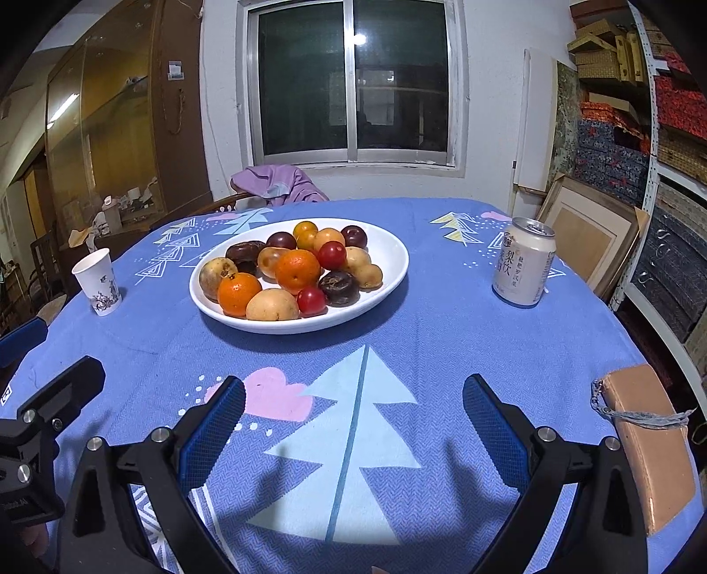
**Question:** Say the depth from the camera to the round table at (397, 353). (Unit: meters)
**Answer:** Roughly 0.229 m.

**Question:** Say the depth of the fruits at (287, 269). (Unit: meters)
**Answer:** Roughly 0.264 m.

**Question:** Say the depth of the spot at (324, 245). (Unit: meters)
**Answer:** Roughly 0.283 m.

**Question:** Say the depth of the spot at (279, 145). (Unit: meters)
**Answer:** Roughly 1.327 m.

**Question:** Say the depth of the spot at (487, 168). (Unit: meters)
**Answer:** Roughly 1.186 m.

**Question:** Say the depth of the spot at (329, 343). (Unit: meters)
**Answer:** Roughly 0.240 m.

